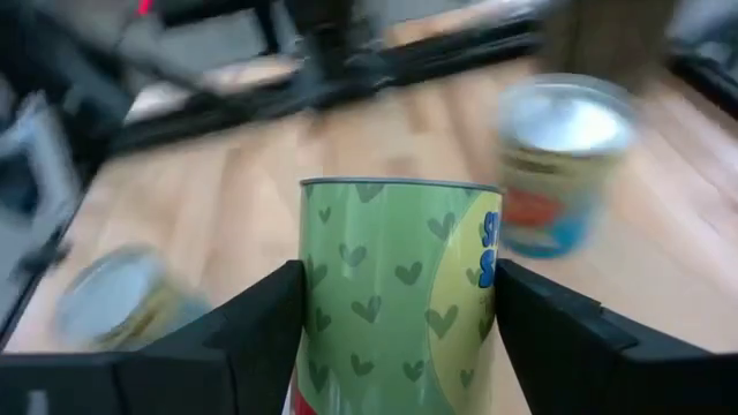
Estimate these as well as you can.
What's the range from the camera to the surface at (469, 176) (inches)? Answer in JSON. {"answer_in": 14.9}
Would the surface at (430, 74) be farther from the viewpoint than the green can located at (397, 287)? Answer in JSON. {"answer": true}
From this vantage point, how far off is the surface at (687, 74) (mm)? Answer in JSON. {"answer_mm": 401}
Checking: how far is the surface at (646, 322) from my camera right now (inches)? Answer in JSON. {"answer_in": 10.2}
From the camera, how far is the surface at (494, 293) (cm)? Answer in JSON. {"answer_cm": 10.0}
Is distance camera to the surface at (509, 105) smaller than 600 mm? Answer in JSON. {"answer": true}
